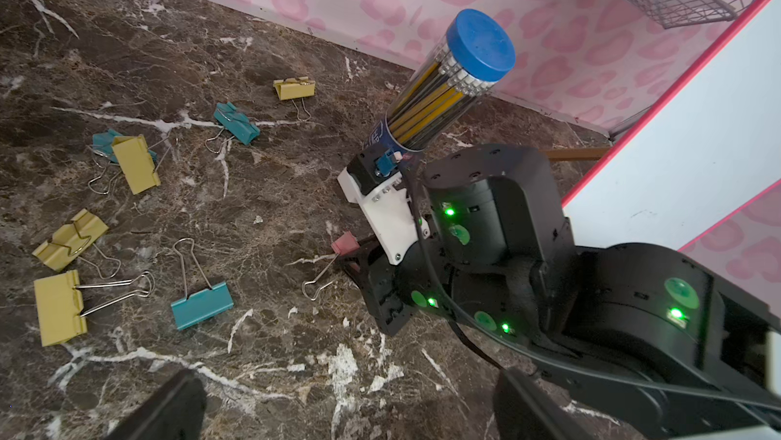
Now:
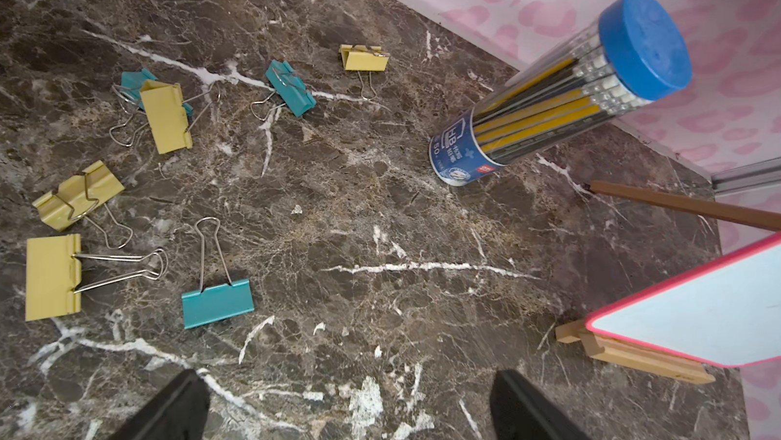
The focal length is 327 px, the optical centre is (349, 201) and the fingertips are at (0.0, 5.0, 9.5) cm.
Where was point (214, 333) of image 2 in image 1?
[203, 332]
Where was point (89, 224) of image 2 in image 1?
[82, 262]
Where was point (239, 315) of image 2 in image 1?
[222, 312]
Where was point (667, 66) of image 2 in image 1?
[494, 57]
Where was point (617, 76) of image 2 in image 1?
[464, 70]
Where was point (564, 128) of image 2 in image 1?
[447, 113]
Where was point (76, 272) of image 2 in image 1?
[79, 300]
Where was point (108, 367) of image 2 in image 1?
[117, 375]
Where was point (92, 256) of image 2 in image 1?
[89, 286]
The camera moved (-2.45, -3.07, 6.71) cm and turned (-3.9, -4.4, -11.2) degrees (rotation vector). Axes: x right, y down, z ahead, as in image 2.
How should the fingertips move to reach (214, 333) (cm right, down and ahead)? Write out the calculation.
Same point in image 1: (203, 332)
Lens distortion: small
Corrected for the turn = (203, 332) rotated by (3.9, 4.4, 11.2) degrees = (216, 277)
Parallax in y = 277 - 333 = -56 px
Pixels from centre = 277 - 201 = 76 px
Depth = (focal length × move down - pixels from centre × move ahead) / parallax = (327 × (-3.07) - 76 × 6.71) / (-56) = (-1003.89 - 509.96) / (-56) = -1513.85 / (-56) = 27.0 cm
Right of the camera ≈ -11.1 cm
Down from the camera ≈ 10.2 cm
From the fingertips = (right, down, depth) - fingertips = (-11.1, 10.2, 27.0) - (0.0, 5.0, 9.5) = (-11.1, 5.2, 17.5) cm
Would the fingertips close on that exact spot? no
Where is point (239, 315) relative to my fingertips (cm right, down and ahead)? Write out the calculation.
Same point in image 1: (222, 312)
Lens distortion: small
Corrected for the turn = (222, 312) rotated by (3.9, 4.4, 11.2) degrees = (236, 262)
Parallax in y = 262 - 315 = -53 px
Pixels from centre = 262 - 201 = 61 px
Depth = (focal length × move down - pixels from centre × move ahead) / parallax = (327 × (-3.07) - 61 × 6.71) / (-53) = (-1003.89 - 409.31) / (-53) = -1413.2 / (-53) = 26.7 cm
Right of the camera ≈ -8.9 cm
Down from the camera ≈ 8.7 cm
From the fingertips = (right, down, depth) - fingertips = (-8.9, 8.7, 26.7) - (0.0, 5.0, 9.5) = (-8.9, 3.7, 17.2) cm
Would the fingertips close on that exact spot? no
